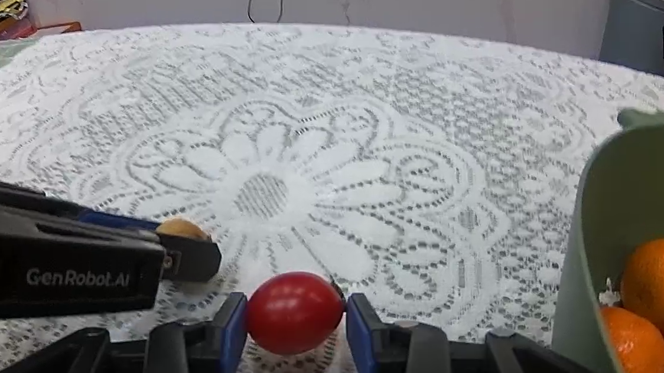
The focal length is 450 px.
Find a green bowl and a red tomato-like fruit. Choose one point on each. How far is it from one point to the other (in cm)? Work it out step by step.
Green bowl: at (660, 177), depth ≈ 14.7 cm
Red tomato-like fruit: at (293, 311), depth ≈ 13.3 cm
Gap in the image plane ≈ 16.8 cm
Depth gap = 14.7 - 13.3 = 1.4 cm
Distance = √(gap in the image plane² + depth gap²) = √(16.8² + 1.4²) = 16.9 cm
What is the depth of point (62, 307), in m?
0.096
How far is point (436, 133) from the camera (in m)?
0.291
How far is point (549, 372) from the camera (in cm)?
7.2
